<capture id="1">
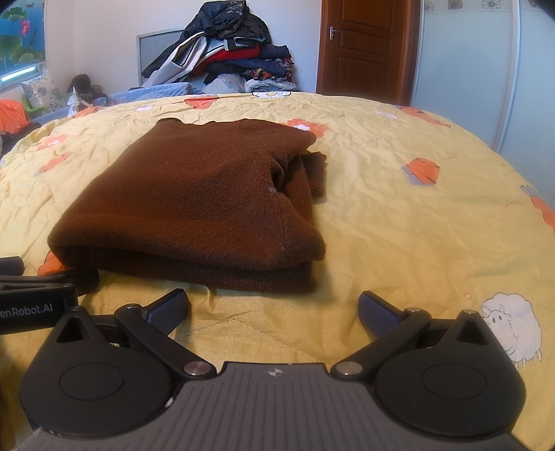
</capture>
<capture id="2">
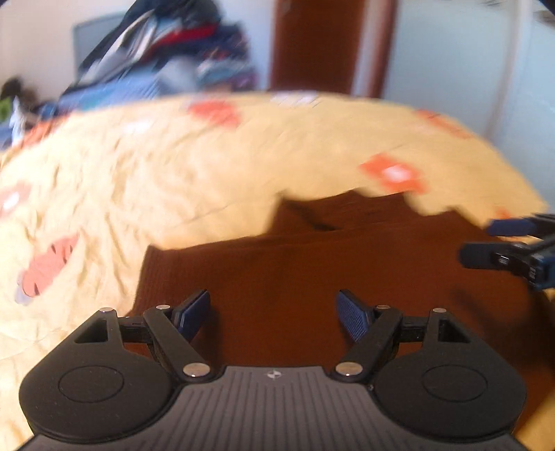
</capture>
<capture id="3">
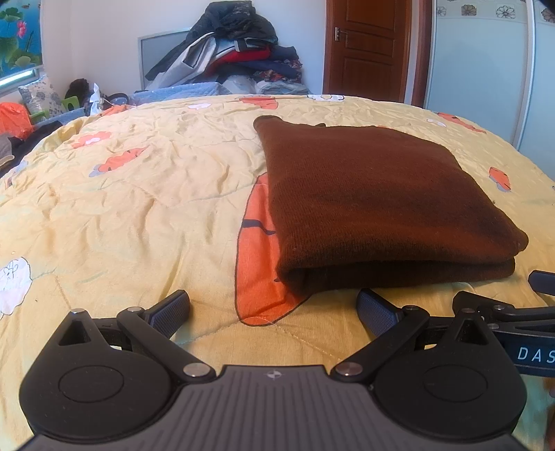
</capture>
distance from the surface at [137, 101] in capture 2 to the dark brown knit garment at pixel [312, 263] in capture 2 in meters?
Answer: Around 0.701 m, point to point.
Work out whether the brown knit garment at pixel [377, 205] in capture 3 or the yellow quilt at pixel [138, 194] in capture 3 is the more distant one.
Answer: The more distant is the yellow quilt.
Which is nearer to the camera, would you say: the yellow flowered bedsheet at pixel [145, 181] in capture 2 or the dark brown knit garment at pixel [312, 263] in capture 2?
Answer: The dark brown knit garment, it seems.
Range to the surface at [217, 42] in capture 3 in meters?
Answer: Maybe 1.584 m.
